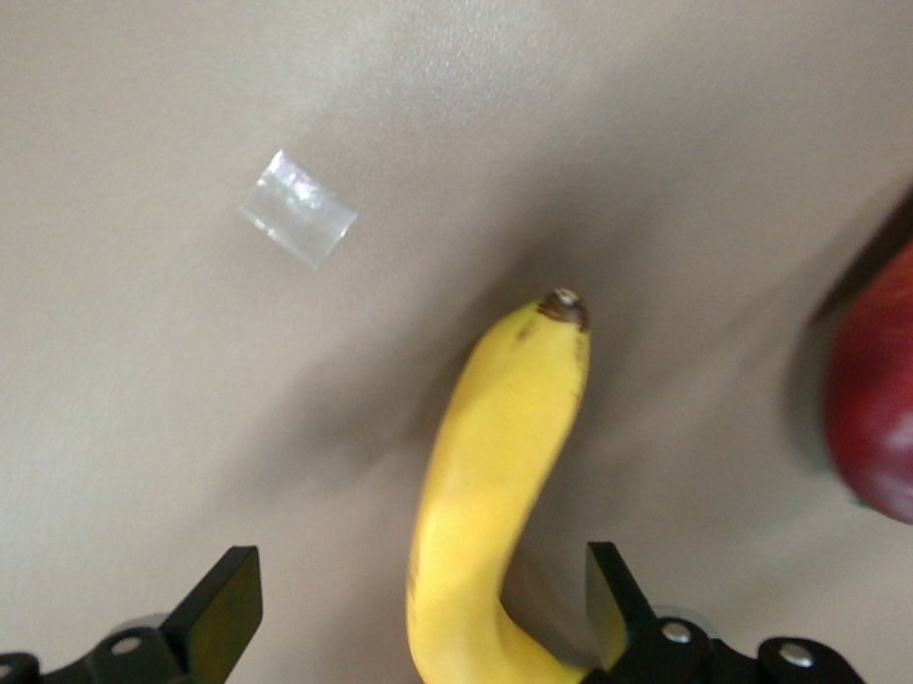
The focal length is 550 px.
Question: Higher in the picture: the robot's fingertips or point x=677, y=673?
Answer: the robot's fingertips

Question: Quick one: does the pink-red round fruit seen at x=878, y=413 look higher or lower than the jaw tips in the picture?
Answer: higher

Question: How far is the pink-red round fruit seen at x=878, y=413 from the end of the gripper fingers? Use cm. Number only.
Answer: 13.3

